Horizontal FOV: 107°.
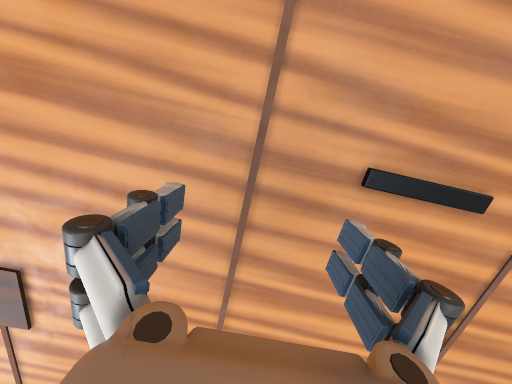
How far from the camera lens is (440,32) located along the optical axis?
154 millimetres

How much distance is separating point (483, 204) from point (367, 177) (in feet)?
0.401

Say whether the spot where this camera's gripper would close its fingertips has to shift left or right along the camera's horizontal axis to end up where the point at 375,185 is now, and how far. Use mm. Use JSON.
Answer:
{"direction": "right", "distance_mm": 115}

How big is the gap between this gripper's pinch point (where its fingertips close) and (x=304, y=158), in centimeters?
8.7

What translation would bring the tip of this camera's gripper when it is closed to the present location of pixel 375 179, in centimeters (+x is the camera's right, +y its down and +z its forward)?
(11.3, -4.1, 3.8)

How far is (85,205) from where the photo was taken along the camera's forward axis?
0.685ft

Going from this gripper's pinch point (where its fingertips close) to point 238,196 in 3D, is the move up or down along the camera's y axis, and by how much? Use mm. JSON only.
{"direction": "up", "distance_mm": 24}

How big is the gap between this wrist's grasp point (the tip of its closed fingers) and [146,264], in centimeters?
7.7

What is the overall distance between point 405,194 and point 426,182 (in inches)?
0.84

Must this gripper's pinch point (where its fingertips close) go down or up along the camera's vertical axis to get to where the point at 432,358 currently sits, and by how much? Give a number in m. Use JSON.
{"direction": "down", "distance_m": 0.022}

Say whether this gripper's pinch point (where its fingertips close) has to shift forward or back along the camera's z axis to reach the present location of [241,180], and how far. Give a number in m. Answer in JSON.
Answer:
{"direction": "forward", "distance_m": 0.050}

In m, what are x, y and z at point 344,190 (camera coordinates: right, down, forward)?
(0.092, -0.002, 0.196)

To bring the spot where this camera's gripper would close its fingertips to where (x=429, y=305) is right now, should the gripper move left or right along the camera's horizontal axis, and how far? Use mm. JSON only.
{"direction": "right", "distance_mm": 63}

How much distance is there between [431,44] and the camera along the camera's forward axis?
0.156 meters

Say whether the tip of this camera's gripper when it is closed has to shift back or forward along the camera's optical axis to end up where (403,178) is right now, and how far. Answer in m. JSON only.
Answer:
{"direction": "forward", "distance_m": 0.037}

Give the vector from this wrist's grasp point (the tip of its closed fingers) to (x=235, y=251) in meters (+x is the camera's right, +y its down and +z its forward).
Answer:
(-0.027, 0.040, 0.073)

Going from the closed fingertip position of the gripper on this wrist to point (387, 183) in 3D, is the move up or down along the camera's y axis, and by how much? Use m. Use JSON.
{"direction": "up", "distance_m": 0.038}

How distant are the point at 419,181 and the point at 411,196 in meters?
0.016

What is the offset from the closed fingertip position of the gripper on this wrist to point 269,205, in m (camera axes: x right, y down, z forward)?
(0.011, -0.015, 0.058)

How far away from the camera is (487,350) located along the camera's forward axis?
262mm
